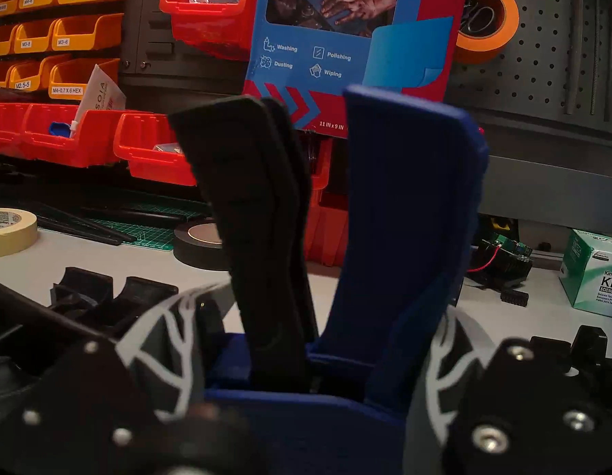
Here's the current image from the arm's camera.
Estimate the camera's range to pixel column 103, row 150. approximately 16 inches
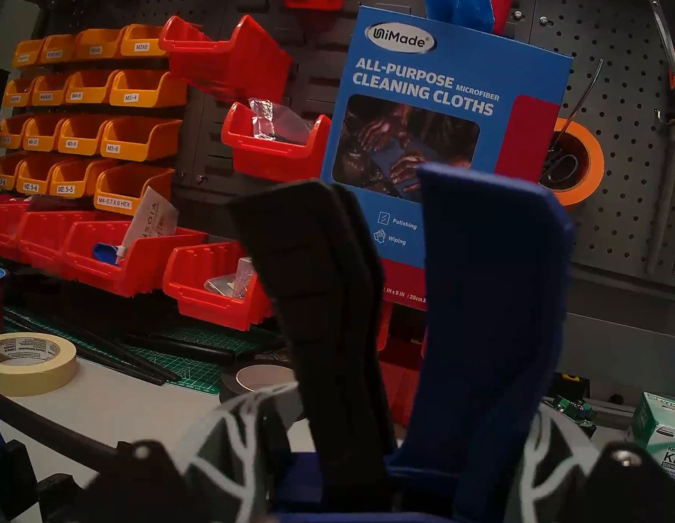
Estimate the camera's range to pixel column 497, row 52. approximately 11 inches
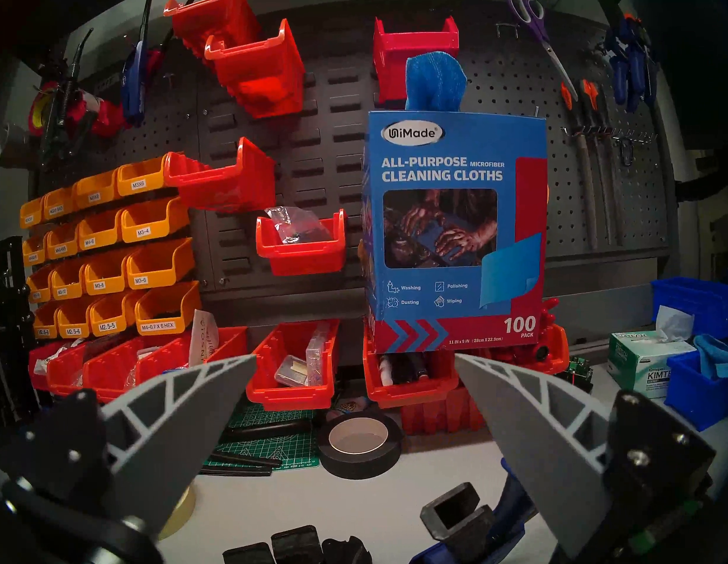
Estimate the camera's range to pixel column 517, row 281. approximately 11 inches
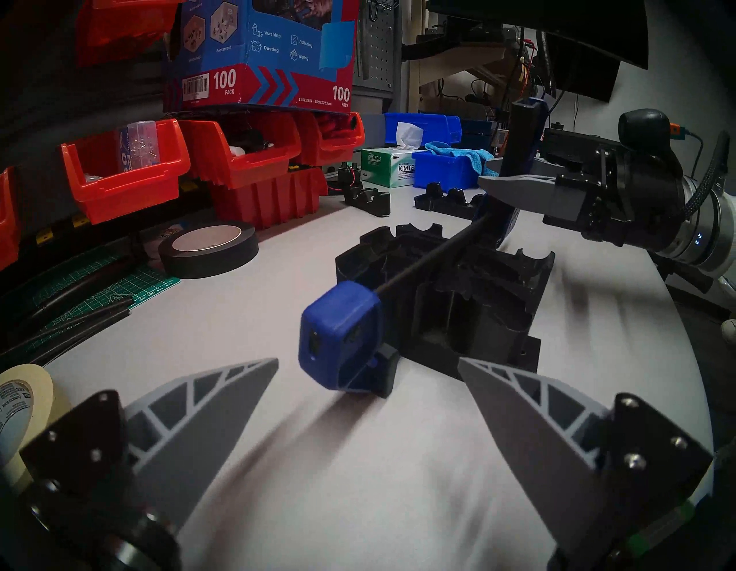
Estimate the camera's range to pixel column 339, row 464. approximately 5 inches
